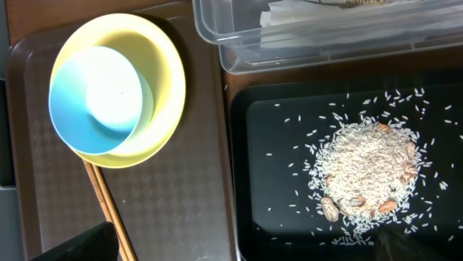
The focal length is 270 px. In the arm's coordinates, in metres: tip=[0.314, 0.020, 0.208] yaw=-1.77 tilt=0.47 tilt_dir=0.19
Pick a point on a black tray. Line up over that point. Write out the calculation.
Black tray: pixel (269, 224)
Spot straight below the gripper: (279, 180)
Offset right in the picture: about -0.011 m
Offset up in the picture: about -0.052 m
Picture right, in the arm's axes = (cos(yaw), sin(yaw)) = (cos(-1.77), sin(-1.77)) = (-0.198, -0.980)
Picture up, in the arm's axes = (-sin(yaw), cos(yaw)) = (0.980, -0.198)
Move = offset right * picture right + offset up * picture up = -0.011 * (-0.198, -0.980) + (-0.052) * (0.980, -0.198) = (-0.049, 0.021) m
New position = tip + move = (0.314, 0.020) + (-0.049, 0.021) = (0.265, 0.041) m
Distance to move = sqrt((-0.049)^2 + 0.021^2) = 0.053 m
Lined up before the move (within 0.02 m)? 0.053 >= 0.02, so no
